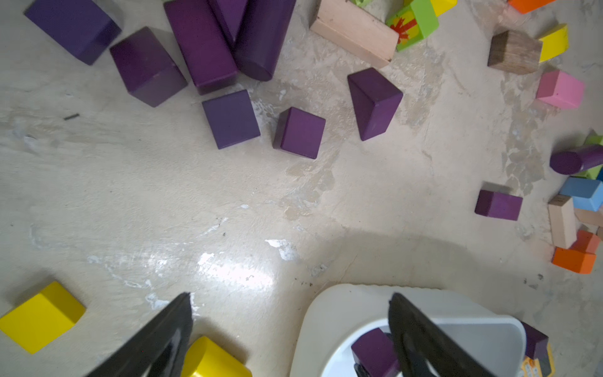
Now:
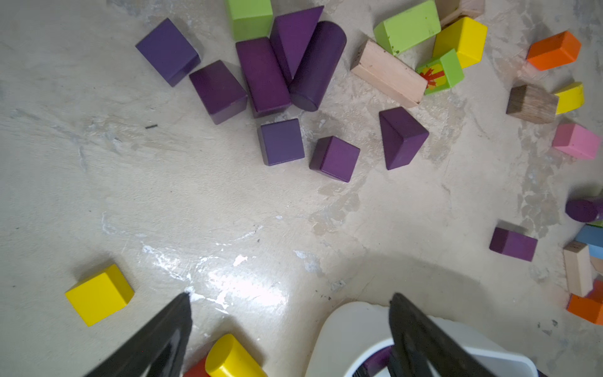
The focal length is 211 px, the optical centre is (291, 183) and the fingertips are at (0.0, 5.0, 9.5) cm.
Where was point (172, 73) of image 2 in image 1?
[81, 46]
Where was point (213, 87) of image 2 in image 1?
[135, 59]
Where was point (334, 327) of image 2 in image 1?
[318, 313]
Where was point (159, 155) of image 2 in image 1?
[87, 151]
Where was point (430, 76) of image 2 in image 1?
[402, 28]
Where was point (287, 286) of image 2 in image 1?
[263, 278]
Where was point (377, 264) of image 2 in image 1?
[358, 243]
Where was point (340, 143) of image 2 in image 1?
[301, 115]
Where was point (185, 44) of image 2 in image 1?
[94, 8]
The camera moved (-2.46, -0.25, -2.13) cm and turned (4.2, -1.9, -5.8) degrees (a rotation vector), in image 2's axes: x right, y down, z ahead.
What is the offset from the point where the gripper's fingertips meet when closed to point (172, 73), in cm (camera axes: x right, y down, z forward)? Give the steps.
Match in image 1: (81, 46)
Lens distortion: small
With the camera's turn undone = (81, 46) rotated by (-4.2, 1.9, 5.8) degrees = (116, 52)
Parallax in x = 116 − 172 = -56 px
Pixels from centre = 116 − 291 = -175 px
Depth = (focal length × move right − pixels from centre × move ahead) / parallax = (211 × (-2.46) − (-175) × (-2.13)) / (-56) = (-519.06 − 372.75) / (-56) = -891.81 / (-56) = 15.9 cm
Right of the camera ≈ -9.0 cm
Down from the camera ≈ -7.7 cm
From the fingertips = (right, down, depth) − fingertips = (-9.0, -7.7, 15.9) − (0.0, 5.0, 9.5) = (-9.0, -12.7, 6.4) cm
Between the fingers? no
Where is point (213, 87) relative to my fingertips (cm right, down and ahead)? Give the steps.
Match in image 1: (135, 59)
Lens distortion: small
With the camera's turn undone = (135, 59) rotated by (-4.2, 1.9, 5.8) degrees = (163, 68)
Parallax in x = 163 − 213 = -50 px
Pixels from centre = 163 − 291 = -128 px
Depth = (focal length × move right − pixels from centre × move ahead) / parallax = (211 × (-2.46) − (-128) × (-2.13)) / (-50) = (-519.06 − 272.64) / (-50) = -791.7 / (-50) = 15.8 cm
Right of the camera ≈ -5.8 cm
Down from the camera ≈ -6.7 cm
From the fingertips = (right, down, depth) − fingertips = (-5.8, -6.7, 15.8) − (0.0, 5.0, 9.5) = (-5.8, -11.7, 6.3) cm
Between the fingers? no
